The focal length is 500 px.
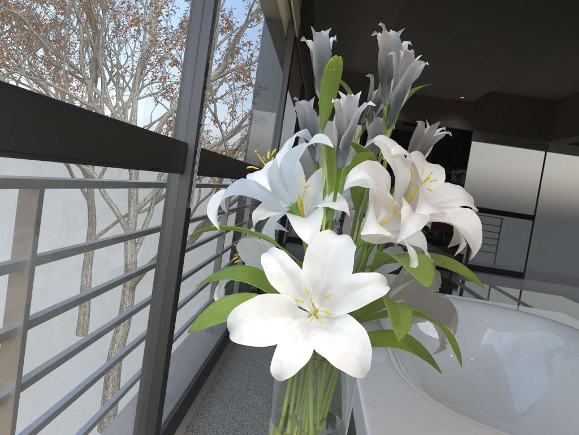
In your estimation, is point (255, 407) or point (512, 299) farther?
point (512, 299)

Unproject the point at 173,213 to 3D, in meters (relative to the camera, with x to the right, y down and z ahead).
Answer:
(-0.69, 0.00, 2.96)

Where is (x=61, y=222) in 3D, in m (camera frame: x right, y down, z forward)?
(-0.83, 0.04, 1.83)

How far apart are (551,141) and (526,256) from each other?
938 millimetres

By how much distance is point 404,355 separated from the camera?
261 centimetres

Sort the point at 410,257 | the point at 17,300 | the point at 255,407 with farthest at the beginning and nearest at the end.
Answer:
the point at 17,300 > the point at 255,407 > the point at 410,257

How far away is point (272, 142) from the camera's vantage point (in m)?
5.70

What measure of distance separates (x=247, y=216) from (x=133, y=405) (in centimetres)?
239

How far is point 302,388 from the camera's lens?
2.63 feet

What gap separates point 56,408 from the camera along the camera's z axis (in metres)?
2.82

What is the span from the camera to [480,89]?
4.01 m

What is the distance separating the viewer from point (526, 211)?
13.2ft

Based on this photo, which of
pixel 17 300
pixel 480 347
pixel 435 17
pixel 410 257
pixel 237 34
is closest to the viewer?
pixel 410 257

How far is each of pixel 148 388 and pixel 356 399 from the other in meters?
1.54

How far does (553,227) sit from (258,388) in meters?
2.86

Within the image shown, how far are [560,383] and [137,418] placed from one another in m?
2.06

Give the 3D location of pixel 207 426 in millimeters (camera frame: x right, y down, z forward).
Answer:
(-329, 856, 2005)

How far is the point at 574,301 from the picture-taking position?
4.05 metres

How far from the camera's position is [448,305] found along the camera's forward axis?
816 millimetres

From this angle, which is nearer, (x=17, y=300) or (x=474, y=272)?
(x=17, y=300)

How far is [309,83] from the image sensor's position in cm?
409

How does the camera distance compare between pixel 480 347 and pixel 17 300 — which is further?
pixel 17 300

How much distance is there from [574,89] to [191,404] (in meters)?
3.69
